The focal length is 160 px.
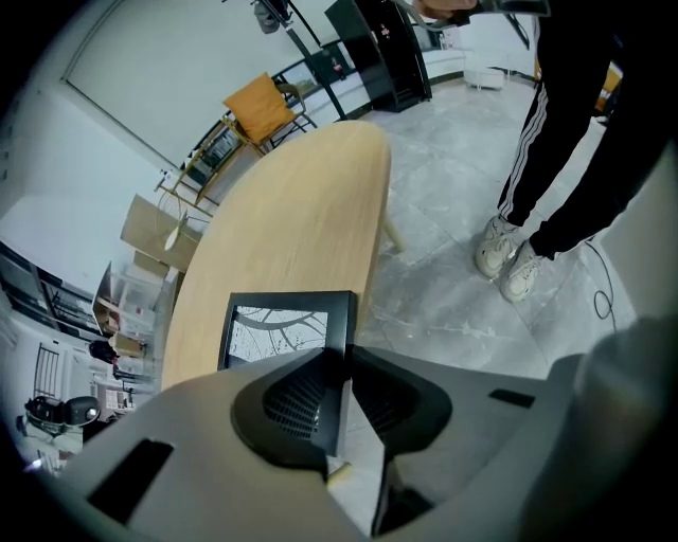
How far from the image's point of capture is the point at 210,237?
1.133 feet

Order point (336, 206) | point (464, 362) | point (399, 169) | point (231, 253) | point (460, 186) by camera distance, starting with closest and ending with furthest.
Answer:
point (336, 206) < point (231, 253) < point (464, 362) < point (460, 186) < point (399, 169)

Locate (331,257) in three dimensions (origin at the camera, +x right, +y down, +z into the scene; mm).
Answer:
(-6, -12, 146)

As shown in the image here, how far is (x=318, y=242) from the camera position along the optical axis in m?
0.160

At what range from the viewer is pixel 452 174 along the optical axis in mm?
580

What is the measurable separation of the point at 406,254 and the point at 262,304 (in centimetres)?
54.9

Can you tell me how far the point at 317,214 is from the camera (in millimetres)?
178

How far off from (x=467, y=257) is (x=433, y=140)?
75.2cm

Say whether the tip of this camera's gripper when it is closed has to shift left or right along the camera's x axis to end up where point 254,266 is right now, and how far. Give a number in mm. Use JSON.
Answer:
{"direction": "left", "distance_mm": 118}

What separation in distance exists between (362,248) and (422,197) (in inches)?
26.17

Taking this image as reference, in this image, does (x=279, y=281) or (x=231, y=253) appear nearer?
(x=279, y=281)

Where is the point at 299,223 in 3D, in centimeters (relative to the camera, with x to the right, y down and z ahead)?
(-4.7, -5.6, 18.6)

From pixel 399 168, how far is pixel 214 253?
0.882m

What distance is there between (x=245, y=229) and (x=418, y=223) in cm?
60.0

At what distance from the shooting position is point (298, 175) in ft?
0.785

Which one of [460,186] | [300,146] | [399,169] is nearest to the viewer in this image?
[300,146]

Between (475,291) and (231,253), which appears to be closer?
(231,253)

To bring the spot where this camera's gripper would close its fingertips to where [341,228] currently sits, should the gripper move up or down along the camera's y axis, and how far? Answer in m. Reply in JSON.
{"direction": "up", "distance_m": 0.095}

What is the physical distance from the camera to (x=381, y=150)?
17.3cm

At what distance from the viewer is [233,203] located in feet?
1.144

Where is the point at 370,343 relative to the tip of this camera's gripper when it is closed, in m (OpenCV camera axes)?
(0.103, 0.201, 0.413)

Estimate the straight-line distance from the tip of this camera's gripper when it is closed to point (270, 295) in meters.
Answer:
0.084

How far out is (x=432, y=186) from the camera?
0.610 metres

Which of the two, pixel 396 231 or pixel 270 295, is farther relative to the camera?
pixel 396 231

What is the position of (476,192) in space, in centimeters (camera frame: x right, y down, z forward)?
(57.4, -32.7, 50.7)

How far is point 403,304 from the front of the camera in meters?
0.519

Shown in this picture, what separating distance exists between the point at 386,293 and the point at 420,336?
184mm
